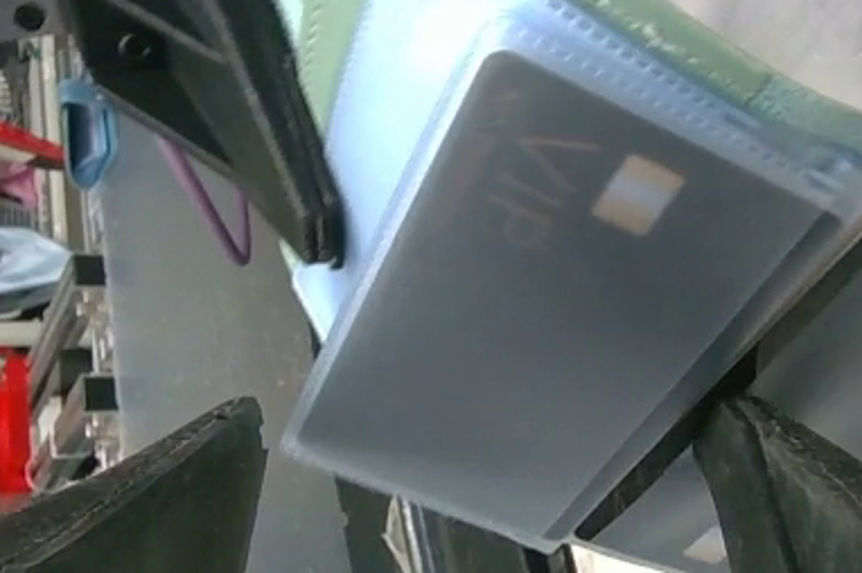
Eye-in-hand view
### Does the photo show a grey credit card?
Yes.

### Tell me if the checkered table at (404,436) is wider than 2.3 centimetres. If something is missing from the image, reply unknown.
unknown

